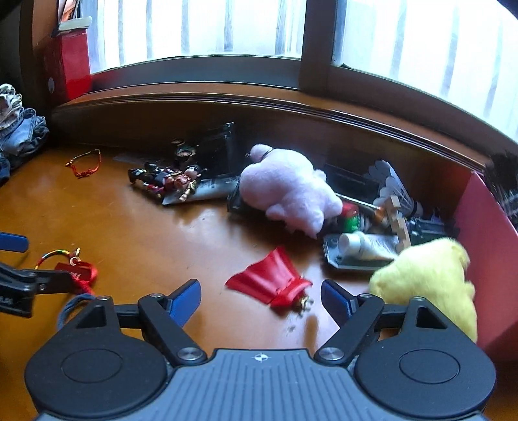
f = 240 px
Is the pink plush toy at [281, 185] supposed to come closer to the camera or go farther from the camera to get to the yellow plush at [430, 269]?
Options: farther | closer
closer
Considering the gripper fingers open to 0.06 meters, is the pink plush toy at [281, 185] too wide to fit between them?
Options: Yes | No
Yes
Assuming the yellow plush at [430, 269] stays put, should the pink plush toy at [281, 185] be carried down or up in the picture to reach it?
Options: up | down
down
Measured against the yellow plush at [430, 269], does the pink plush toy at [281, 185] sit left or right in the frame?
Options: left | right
left
